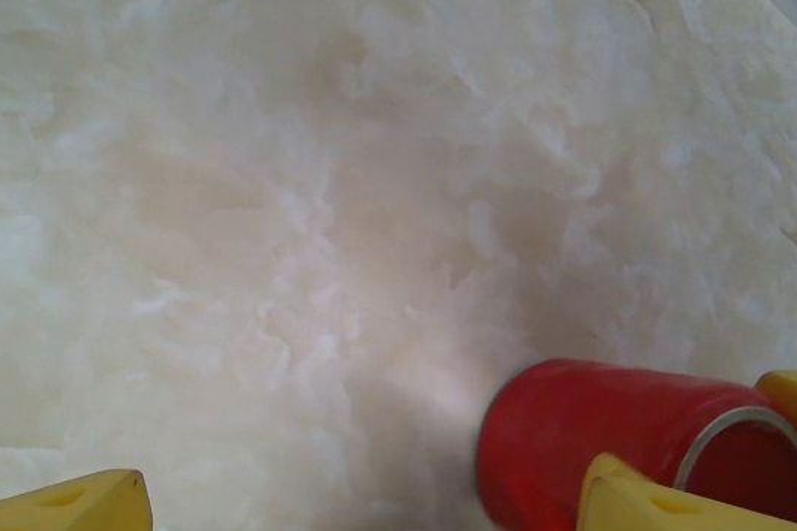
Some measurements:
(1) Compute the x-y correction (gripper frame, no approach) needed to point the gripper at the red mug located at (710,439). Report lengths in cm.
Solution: 10.4 centimeters to the right; 4.5 centimeters down.
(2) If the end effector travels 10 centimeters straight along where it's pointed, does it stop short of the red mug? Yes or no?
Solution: No.
